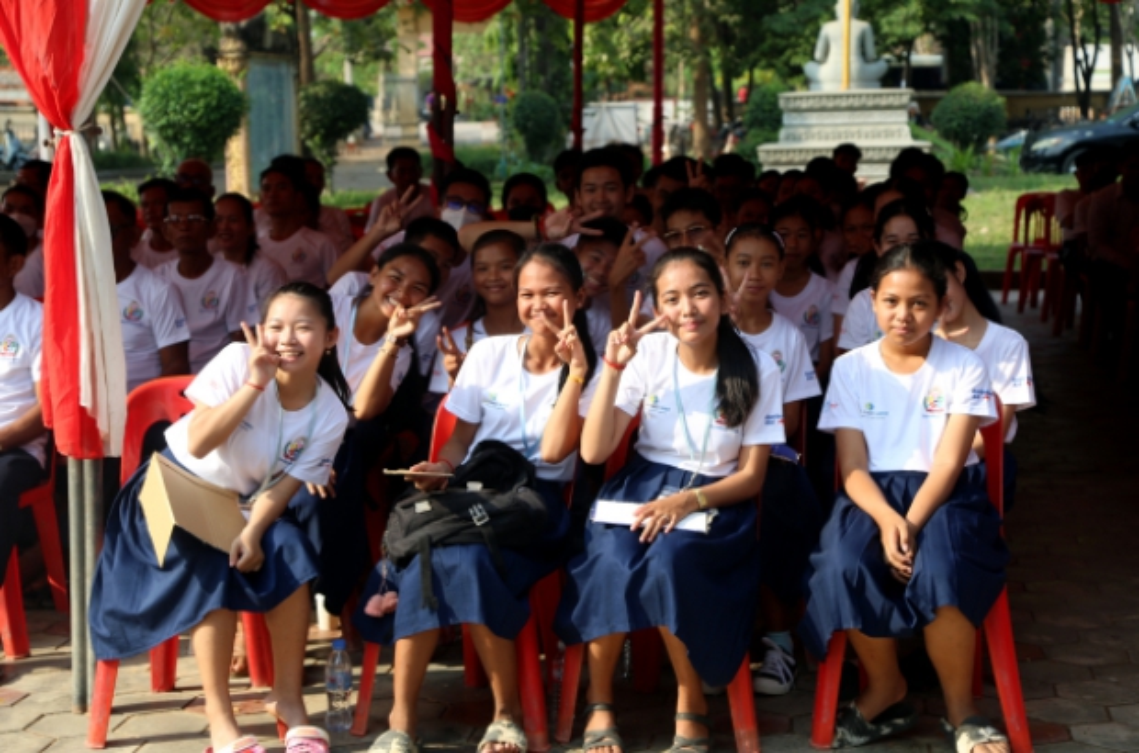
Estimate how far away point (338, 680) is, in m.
3.81
